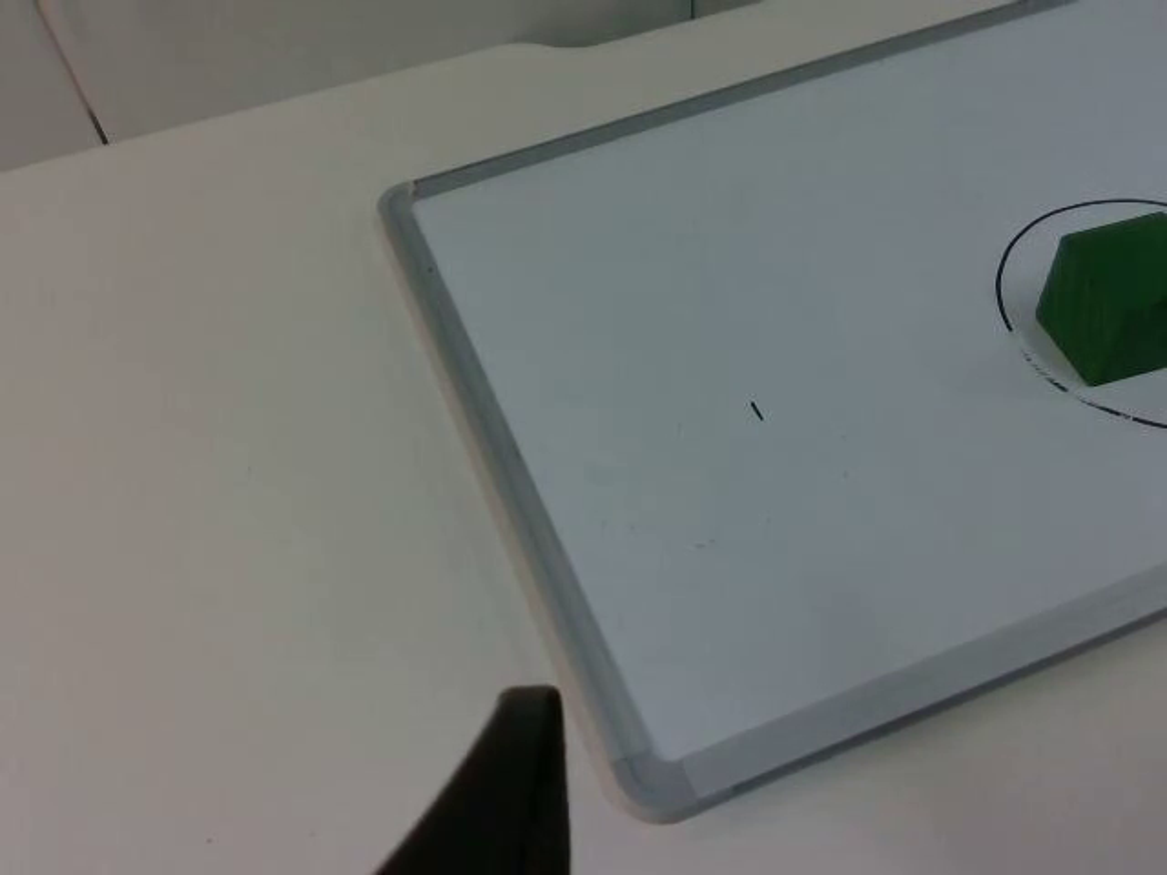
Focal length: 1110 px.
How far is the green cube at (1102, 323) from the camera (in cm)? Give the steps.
Actual span ~ 6.6 cm
Edge pixels: (1102, 228), (1102, 383)
Span in the image = 383 - 228 = 155 px
Distance = focal length * actual span / span in the image = 1110 * 6.6 / 155 = 47.3 cm
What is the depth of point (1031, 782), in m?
0.386
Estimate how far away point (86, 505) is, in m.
0.498
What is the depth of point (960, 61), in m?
0.666
